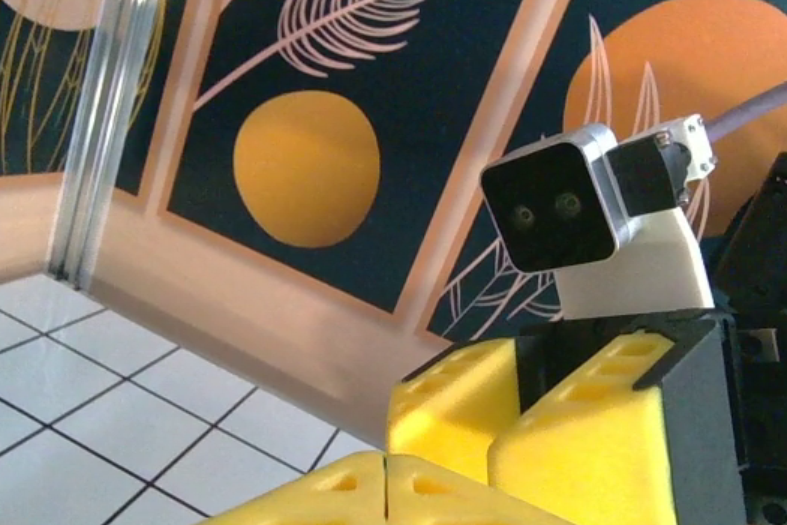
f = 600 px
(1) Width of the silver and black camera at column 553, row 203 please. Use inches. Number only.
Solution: 1.6
